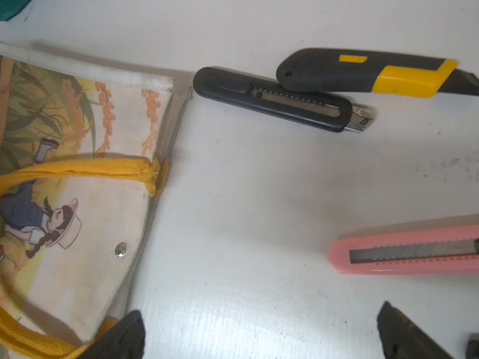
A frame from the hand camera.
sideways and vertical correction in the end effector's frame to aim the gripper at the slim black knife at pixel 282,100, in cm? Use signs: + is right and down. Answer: [2.1, -6.0]
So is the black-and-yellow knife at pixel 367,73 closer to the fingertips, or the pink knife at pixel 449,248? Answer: pink knife
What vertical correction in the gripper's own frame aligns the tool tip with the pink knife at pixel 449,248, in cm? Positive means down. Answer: 2.2
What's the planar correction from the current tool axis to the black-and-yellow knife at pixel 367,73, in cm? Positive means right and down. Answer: [8.4, -8.0]
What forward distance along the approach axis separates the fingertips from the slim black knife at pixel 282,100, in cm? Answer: 15.6
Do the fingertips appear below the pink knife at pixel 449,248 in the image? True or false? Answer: True
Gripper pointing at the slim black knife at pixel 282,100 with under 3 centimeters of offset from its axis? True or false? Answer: False
